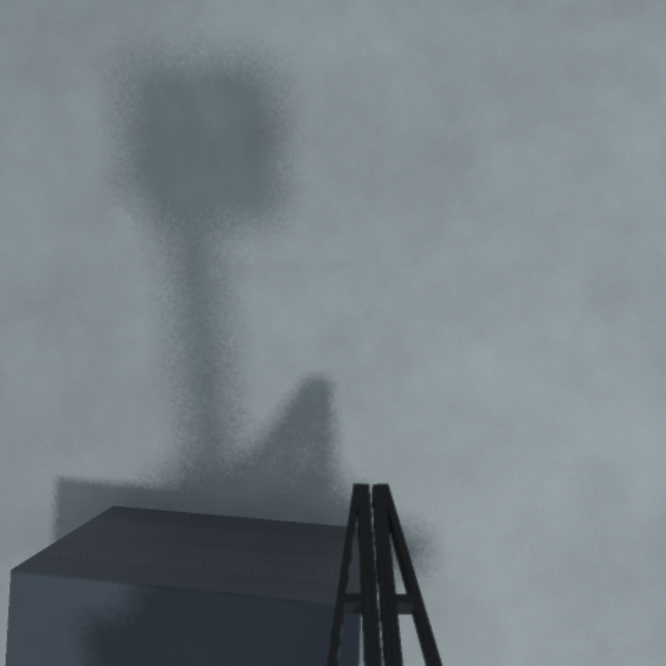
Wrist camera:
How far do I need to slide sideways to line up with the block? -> Left: 5.2 centimetres
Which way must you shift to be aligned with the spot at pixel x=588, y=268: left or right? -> Right
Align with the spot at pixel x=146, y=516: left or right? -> Left
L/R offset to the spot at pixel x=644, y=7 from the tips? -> Right: 11.2 centimetres
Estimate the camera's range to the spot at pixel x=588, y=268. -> 18.5 centimetres
